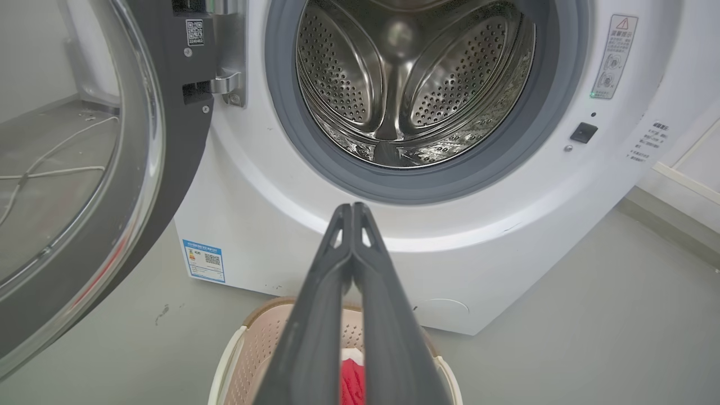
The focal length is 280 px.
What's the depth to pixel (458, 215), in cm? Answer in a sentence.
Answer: The camera is separated from pixel (458, 215) by 42.3 centimetres.
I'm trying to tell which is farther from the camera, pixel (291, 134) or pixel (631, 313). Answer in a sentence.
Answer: Between pixel (291, 134) and pixel (631, 313), the one lying at greater depth is pixel (631, 313).
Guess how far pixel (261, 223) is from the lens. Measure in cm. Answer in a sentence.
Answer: The range from the camera to pixel (261, 223) is 43.8 centimetres.
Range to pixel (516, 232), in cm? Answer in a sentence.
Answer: Pixel (516, 232) lies at roughly 40.4 centimetres from the camera.
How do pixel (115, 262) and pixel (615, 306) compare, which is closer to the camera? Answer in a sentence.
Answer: Of pixel (115, 262) and pixel (615, 306), the lower depth value goes to pixel (115, 262).
